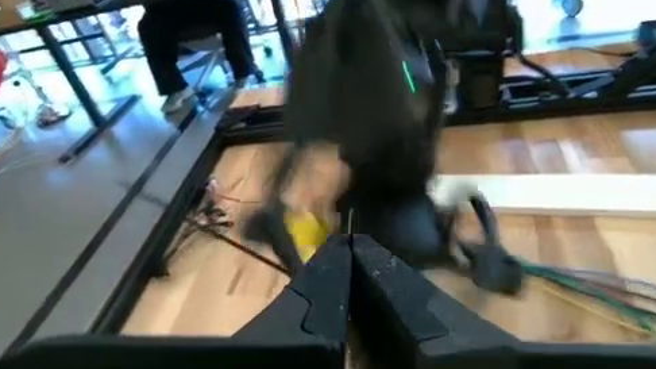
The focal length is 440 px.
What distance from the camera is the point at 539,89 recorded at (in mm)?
533

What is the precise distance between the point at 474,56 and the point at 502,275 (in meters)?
0.315

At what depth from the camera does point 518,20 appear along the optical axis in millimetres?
479

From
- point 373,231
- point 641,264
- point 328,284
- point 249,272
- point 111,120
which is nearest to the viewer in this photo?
point 328,284

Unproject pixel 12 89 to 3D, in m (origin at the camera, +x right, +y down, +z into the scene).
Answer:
(-2.548, -0.764, 3.378)

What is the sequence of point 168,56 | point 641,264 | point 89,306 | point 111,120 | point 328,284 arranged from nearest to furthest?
point 328,284 → point 641,264 → point 89,306 → point 168,56 → point 111,120

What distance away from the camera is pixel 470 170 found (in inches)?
19.01

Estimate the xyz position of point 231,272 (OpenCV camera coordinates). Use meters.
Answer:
(-0.100, 0.091, 0.448)

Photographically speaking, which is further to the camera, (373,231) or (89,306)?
(89,306)

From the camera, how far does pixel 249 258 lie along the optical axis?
459 mm

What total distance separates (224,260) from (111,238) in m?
1.746

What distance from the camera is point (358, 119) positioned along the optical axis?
21.2cm

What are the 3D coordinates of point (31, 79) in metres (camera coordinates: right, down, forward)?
(-2.288, -0.813, 3.234)

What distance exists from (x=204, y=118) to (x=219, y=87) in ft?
1.029

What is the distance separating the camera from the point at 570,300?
13.81 inches

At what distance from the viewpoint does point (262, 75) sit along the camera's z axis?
2711mm

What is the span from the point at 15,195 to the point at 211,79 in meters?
1.367

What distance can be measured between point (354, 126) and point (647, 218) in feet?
1.050

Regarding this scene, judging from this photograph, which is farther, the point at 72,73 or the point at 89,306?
the point at 72,73

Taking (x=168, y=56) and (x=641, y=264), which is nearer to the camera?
(x=641, y=264)

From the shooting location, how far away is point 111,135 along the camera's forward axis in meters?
2.811

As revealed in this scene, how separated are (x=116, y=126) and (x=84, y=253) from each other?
128.5cm

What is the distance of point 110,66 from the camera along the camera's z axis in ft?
11.844
